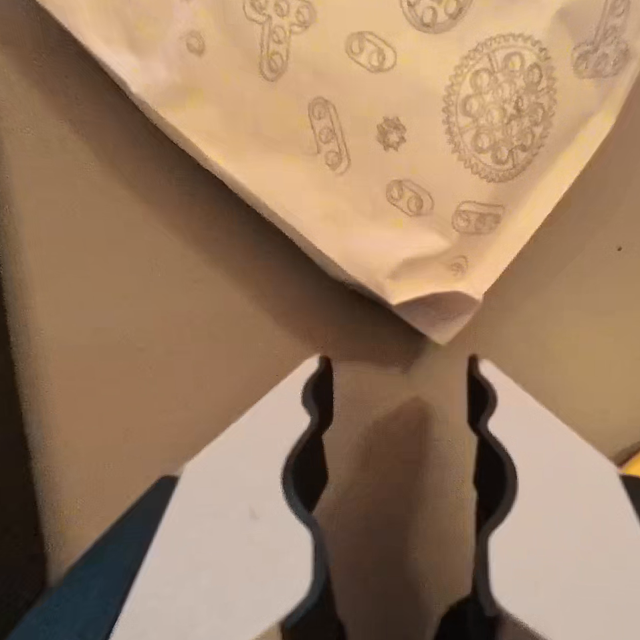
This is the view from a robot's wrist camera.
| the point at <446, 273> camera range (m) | 0.15 |
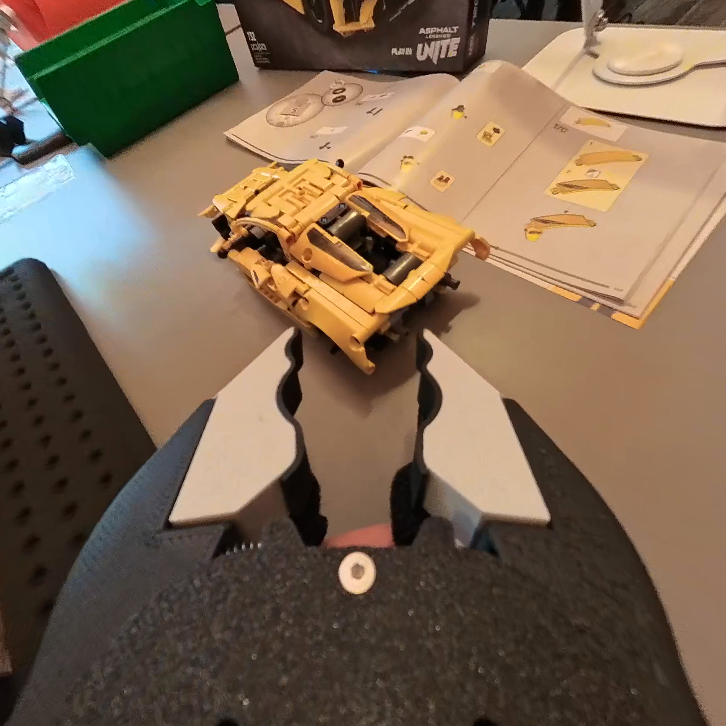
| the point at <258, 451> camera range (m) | 0.08 |
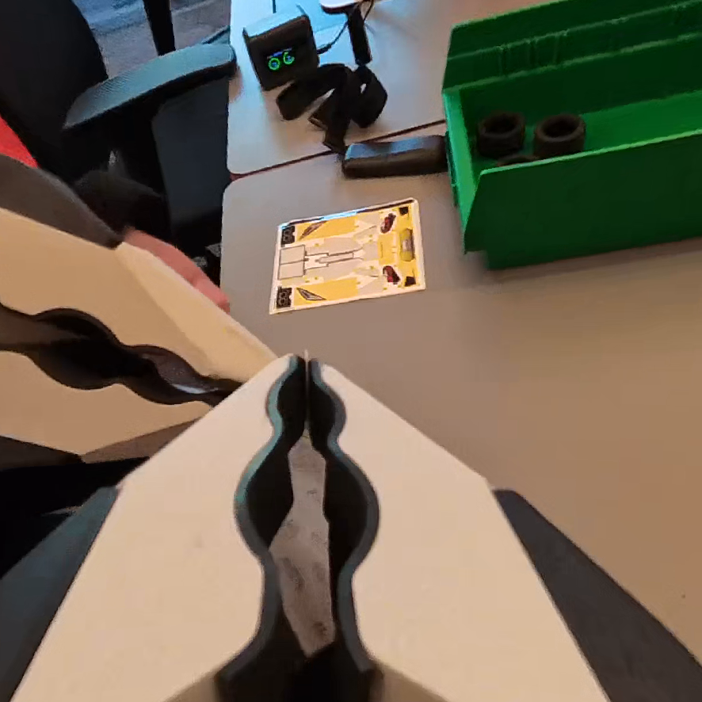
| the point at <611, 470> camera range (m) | 0.41 |
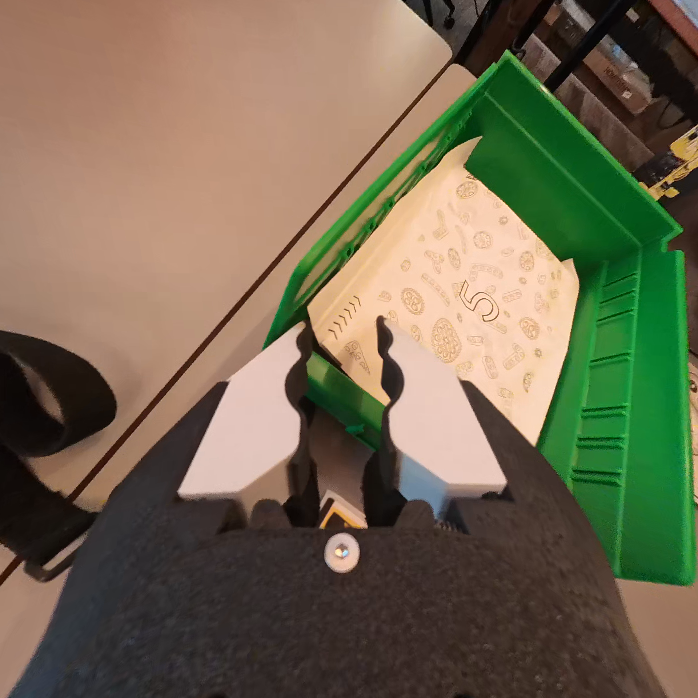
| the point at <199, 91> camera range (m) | 0.23 |
